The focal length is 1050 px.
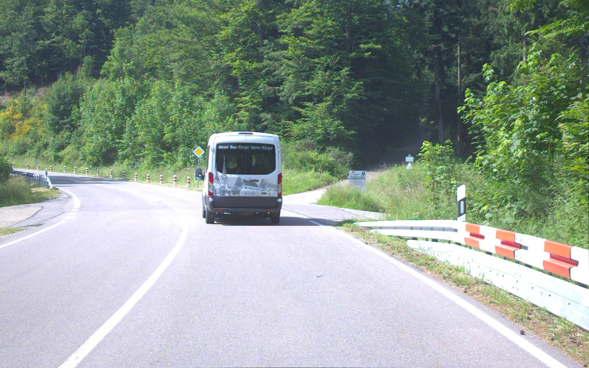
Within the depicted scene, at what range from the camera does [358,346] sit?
891cm

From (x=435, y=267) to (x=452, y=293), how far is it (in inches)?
120

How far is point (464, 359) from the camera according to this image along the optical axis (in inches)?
329

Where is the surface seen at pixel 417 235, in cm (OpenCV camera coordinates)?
(237, 105, 1987)

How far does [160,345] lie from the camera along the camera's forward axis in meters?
8.97

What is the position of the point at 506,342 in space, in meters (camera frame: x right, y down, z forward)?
(1.86, 1.40, 9.11)

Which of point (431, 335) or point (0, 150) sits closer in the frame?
point (431, 335)

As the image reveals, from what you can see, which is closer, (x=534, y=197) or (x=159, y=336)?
(x=159, y=336)

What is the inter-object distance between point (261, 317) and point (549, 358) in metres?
3.20

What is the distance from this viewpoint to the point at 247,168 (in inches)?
1058

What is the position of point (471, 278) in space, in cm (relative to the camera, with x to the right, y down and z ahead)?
(232, 127, 1360)

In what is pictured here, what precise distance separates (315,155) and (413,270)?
62573mm

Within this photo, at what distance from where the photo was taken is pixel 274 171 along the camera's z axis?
26930mm

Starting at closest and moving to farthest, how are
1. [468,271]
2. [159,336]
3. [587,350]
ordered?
1. [587,350]
2. [159,336]
3. [468,271]

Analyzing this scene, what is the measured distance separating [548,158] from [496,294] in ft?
23.2

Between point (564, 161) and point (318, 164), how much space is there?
5962cm

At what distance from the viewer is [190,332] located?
964 cm

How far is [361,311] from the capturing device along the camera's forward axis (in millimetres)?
11115

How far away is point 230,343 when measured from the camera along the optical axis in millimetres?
9052

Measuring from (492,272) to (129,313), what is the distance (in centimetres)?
501

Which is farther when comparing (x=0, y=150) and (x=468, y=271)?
(x=0, y=150)

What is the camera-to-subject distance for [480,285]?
1317 centimetres

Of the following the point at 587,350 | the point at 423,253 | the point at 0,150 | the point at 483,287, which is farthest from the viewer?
the point at 0,150
